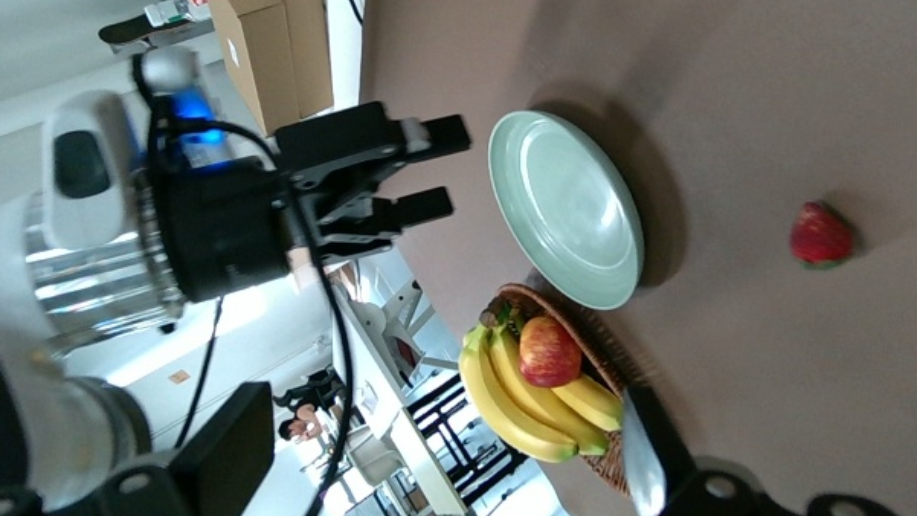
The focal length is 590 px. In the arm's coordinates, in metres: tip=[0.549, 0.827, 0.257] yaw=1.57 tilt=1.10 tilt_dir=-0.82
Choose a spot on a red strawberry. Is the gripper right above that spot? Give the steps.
Red strawberry: pixel (821, 237)
Going straight down, the gripper lands at: (911, 86)
Offset right in the image ≈ 0.003 m
Offset up in the image ≈ -0.093 m
Image right, in the arm's axes = (cos(yaw), sin(yaw)) = (cos(1.57), sin(1.57)) = (0.001, 1.000)
Image up, in the arm's axes = (-sin(yaw), cos(yaw)) = (-1.000, 0.001)
Move = offset right · image right + offset up · image up = 0.003 · (0.001, 1.000) + (-0.093) · (-1.000, 0.001) = (0.093, 0.003) m
Goal = tip + move = (0.549, 0.827) + (0.093, 0.003) = (0.642, 0.830) m
Length of the move = √(0.093² + 0.003²) = 0.093 m
Lined up (within 0.02 m)? 0.093 ≥ 0.02, so no
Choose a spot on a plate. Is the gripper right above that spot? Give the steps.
Plate: pixel (565, 199)
Going straight down, the gripper lands at: (911, 86)
Offset right in the image ≈ -0.195 m
Offset up in the image ≈ -0.226 m
Image right, in the arm's axes = (cos(yaw), sin(yaw)) = (cos(1.57), sin(1.57)) = (0.001, 1.000)
Image up, in the arm's axes = (-sin(yaw), cos(yaw)) = (-1.000, 0.001)
Move = offset right · image right + offset up · image up = -0.195 · (0.001, 1.000) + (-0.226) · (-1.000, 0.001) = (0.226, -0.195) m
Goal = tip + move = (0.549, 0.827) + (0.226, -0.195) = (0.775, 0.632) m
Length of the move = √(0.226² + (-0.195)²) = 0.298 m
Lined up (within 0.02 m)? 0.298 ≥ 0.02, so no
